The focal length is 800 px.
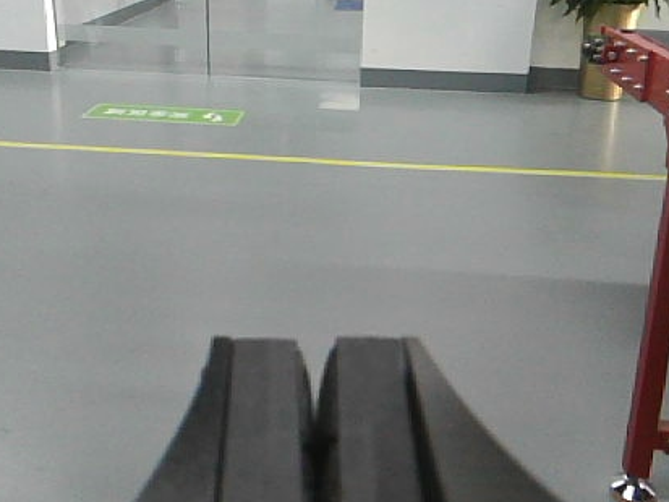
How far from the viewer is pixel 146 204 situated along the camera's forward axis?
270.4 cm

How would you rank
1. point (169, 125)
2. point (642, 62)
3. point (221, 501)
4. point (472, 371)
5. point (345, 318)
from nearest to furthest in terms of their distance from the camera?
1. point (221, 501)
2. point (642, 62)
3. point (472, 371)
4. point (345, 318)
5. point (169, 125)

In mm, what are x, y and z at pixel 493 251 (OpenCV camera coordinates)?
(481, 2, 2434)

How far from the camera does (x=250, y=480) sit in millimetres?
91

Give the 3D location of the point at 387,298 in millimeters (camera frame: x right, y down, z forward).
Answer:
(142, 127, 2137)

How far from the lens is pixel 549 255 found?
243.6 centimetres

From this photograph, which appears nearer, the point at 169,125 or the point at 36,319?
the point at 36,319

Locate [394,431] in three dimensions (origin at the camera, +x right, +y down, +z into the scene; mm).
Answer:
(7, 21, 93)

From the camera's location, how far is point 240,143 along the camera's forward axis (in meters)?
3.393

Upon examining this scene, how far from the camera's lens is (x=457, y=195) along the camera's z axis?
2871 millimetres

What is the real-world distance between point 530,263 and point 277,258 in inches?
29.27

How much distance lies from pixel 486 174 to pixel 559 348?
1.275m

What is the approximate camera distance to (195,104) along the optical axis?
3.975 metres

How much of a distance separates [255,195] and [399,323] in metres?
0.981

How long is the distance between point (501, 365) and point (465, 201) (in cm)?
105.4

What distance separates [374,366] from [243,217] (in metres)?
2.541

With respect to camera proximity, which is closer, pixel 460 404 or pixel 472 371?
pixel 460 404

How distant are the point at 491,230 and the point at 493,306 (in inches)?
20.58

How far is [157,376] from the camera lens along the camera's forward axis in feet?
5.836

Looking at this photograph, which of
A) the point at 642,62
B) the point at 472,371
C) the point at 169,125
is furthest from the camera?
the point at 169,125

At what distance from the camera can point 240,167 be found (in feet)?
10.185

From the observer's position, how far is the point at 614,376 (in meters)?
1.839

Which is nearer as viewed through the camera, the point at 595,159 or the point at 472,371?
the point at 472,371
